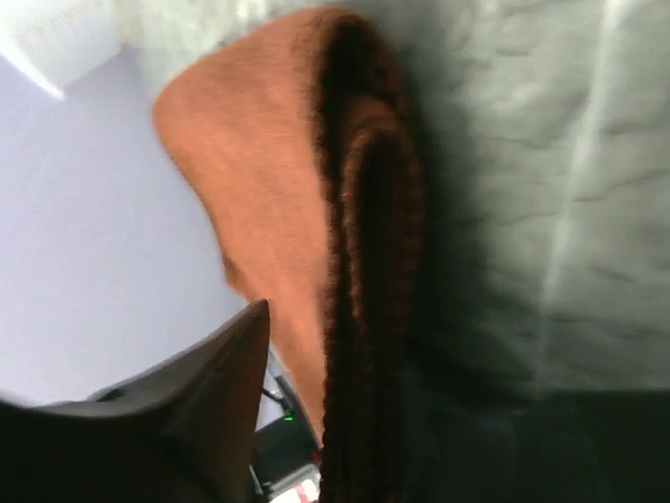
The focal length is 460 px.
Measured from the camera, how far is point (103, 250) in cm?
68.6

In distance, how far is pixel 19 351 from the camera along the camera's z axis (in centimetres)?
66.3

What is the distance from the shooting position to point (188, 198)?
2.366ft

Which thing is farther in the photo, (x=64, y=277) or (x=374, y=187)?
(x=64, y=277)

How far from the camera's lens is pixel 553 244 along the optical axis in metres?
0.07

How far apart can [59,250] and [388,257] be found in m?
0.70

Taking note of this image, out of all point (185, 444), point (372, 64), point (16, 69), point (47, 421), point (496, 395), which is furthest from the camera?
point (16, 69)

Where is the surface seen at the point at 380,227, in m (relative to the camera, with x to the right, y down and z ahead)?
(0.009, -0.005, 0.093)

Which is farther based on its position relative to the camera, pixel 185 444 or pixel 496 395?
pixel 496 395

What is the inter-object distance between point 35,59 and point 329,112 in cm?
46.0

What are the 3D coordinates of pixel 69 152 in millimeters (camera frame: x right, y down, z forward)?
(-380, -141, 650)

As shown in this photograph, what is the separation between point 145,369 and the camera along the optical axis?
73.6 cm

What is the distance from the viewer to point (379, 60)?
0.277ft

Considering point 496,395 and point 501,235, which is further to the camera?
point 496,395

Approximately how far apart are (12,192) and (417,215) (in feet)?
2.35

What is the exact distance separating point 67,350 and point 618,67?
791mm

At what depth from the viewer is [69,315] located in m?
0.68

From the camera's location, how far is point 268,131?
0.13 m

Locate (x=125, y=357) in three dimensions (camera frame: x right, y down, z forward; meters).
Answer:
(-0.332, 0.168, 0.722)

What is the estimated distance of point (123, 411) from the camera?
6.1 centimetres

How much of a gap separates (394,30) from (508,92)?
0.094 feet

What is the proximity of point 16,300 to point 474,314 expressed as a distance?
2.430ft

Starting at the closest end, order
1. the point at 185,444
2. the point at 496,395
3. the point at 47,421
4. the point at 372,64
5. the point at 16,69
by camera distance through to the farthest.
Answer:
the point at 47,421 < the point at 185,444 < the point at 372,64 < the point at 496,395 < the point at 16,69
